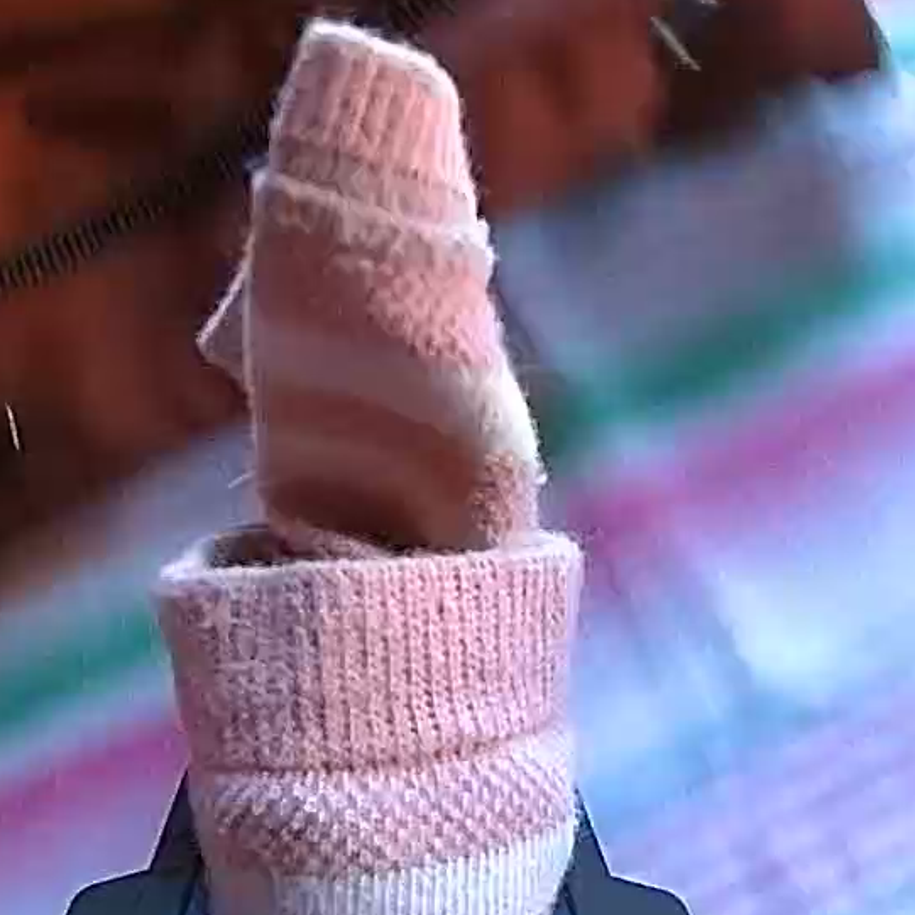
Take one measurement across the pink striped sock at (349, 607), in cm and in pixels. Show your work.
Real size ≈ 3.7 cm
Edges: (157, 602), (577, 614)
Size in pixels = sqrt((577 - 157)^2 + (614 - 602)^2) = 420 px
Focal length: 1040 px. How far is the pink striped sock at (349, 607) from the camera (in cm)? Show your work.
Depth = focal length * real size / size in pixels = 1040 * 3.7 / 420 = 9.2 cm
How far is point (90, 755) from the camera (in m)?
0.143
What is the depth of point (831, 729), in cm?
12.1
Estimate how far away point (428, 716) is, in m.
0.084
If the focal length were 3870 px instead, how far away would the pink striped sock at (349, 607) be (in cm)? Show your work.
Depth = focal length * real size / size in pixels = 3870 * 3.7 / 420 = 34.1 cm
